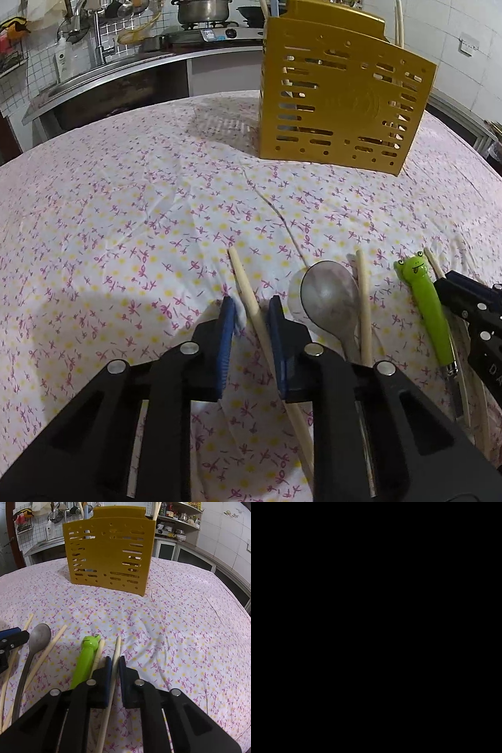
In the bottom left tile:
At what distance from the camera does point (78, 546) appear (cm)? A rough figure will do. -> The distance from the camera to point (78, 546) is 16 cm.
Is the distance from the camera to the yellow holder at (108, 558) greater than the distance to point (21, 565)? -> No.
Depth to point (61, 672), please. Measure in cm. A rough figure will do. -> Along the camera's viewing axis, point (61, 672) is 11 cm out.
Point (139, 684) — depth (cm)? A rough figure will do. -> Point (139, 684) has a depth from the camera of 7 cm.
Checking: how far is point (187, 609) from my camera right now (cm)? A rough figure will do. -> The depth of point (187, 609) is 19 cm.
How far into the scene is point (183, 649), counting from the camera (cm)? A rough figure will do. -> The z-distance from the camera to point (183, 649) is 14 cm.
